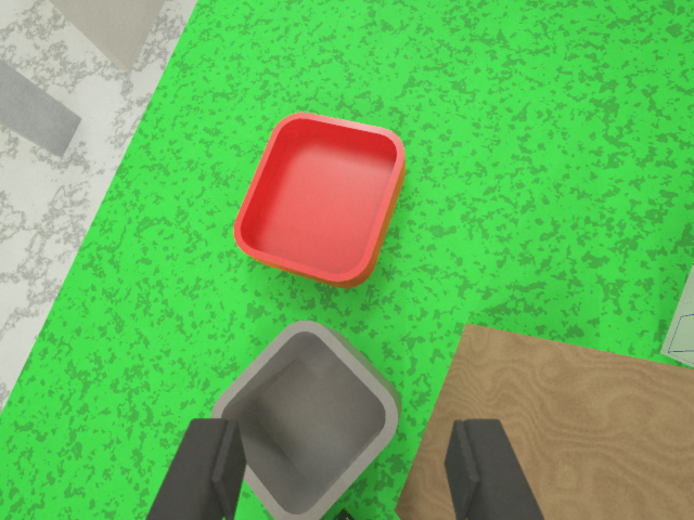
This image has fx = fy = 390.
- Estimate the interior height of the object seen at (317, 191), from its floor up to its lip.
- 23 millimeters
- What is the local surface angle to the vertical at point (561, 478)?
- 32°
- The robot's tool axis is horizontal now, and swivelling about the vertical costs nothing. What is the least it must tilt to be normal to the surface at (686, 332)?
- 0°
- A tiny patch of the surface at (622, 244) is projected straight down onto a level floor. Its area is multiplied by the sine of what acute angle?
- 90°
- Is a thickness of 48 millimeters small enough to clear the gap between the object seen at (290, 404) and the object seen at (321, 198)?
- nope
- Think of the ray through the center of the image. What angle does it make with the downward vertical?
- 18°
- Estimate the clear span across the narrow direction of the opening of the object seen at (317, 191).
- 102 millimeters
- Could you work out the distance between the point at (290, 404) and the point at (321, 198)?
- 165 millimeters
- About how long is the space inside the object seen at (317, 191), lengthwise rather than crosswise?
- 118 millimeters
